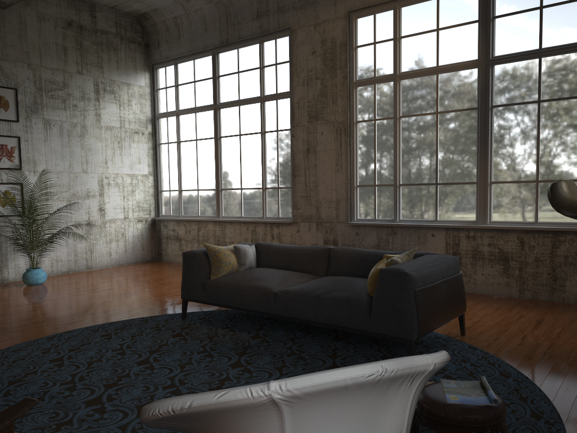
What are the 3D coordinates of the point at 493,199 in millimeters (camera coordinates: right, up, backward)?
(2853, 463, -6938)

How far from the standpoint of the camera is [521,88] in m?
6.63

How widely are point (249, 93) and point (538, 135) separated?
5142 mm

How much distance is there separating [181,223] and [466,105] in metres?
6.29

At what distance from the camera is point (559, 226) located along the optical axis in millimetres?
6445

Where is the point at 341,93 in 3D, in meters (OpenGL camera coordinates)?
(0.86, 2.27, -8.18)

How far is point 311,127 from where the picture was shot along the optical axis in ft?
28.1

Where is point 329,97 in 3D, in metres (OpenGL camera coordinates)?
(0.68, 2.25, -8.31)

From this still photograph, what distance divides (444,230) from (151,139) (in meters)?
6.84

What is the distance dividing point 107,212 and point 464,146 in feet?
23.1

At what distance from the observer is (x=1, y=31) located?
28.0ft

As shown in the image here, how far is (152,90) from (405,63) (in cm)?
592

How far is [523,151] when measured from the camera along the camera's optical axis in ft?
21.9

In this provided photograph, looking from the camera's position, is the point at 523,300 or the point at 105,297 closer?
the point at 523,300

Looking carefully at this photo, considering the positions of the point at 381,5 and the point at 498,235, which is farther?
the point at 381,5

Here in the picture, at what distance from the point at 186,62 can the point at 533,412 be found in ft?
30.5

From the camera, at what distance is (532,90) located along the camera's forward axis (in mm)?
6550

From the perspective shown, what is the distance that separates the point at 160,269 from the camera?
32.5 ft

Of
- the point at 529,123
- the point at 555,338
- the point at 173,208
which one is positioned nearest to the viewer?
the point at 555,338

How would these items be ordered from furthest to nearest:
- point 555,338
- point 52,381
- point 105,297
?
1. point 105,297
2. point 555,338
3. point 52,381

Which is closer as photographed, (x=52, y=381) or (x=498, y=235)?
(x=52, y=381)

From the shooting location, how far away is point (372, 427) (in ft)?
4.47

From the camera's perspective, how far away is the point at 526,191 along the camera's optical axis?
21.9 ft
